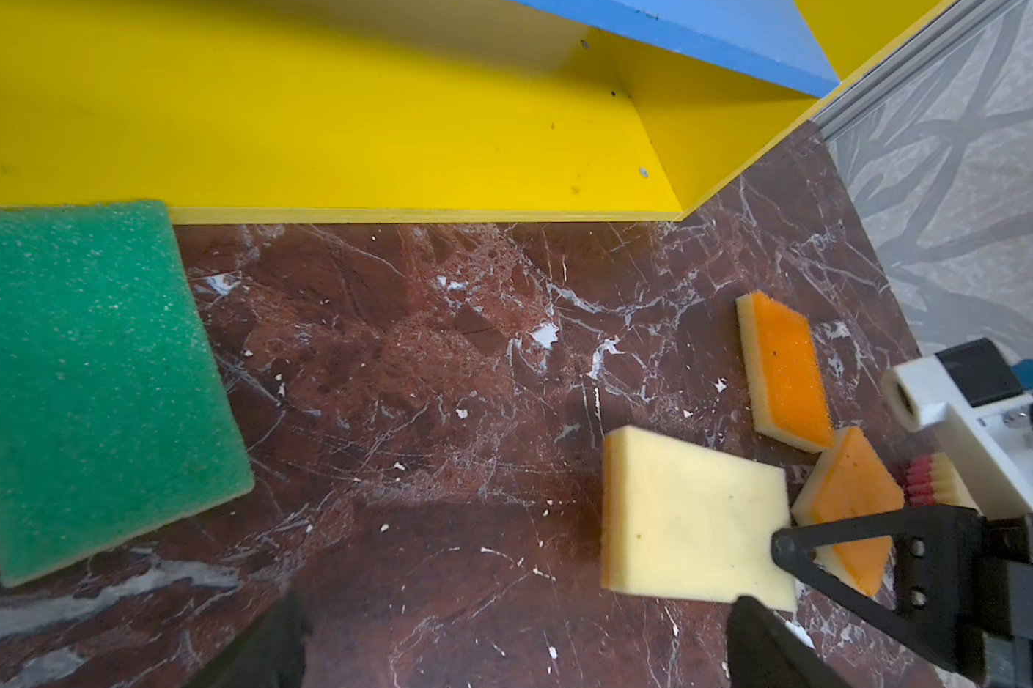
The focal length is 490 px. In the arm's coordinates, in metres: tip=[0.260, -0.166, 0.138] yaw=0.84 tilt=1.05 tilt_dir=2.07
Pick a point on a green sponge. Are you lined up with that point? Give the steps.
Green sponge: at (79, 379)
Going straight down, the gripper lands at: (338, 633)
Error right in the image ≈ -0.102 m
Error up in the image ≈ 0.072 m
Image right, in the arm's axes = (cos(yaw), sin(yaw)) = (cos(0.84), sin(0.84)) = (0.667, 0.745)
Image up, in the arm's axes = (-sin(yaw), cos(yaw)) = (-0.745, 0.667)
Move = error right × image right + error up × image up = -0.102 × (0.667, 0.745) + 0.072 × (-0.745, 0.667) = (-0.122, -0.028) m
Goal = tip + move = (0.260, -0.166) + (-0.122, -0.028) = (0.138, -0.194) m
Distance to move = √((-0.122)² + (-0.028)²) = 0.125 m
Lined up (within 0.02 m)? 0.125 ≥ 0.02, so no
